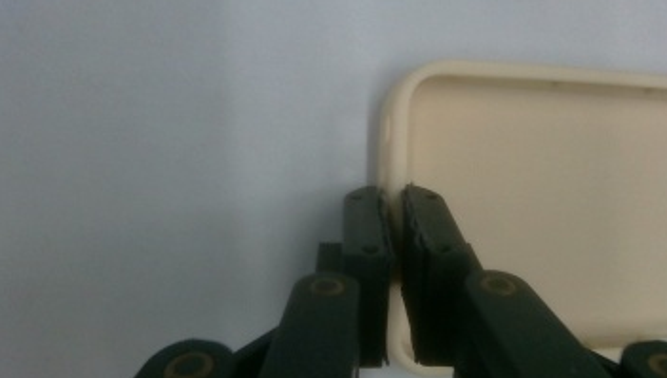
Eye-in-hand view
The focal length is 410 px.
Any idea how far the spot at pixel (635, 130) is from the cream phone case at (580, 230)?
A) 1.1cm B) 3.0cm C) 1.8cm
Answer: B
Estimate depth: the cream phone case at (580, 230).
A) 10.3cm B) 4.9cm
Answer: A
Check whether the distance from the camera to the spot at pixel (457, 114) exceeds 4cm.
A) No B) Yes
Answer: B
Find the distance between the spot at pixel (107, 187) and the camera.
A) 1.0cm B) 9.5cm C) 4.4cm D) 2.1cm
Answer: B
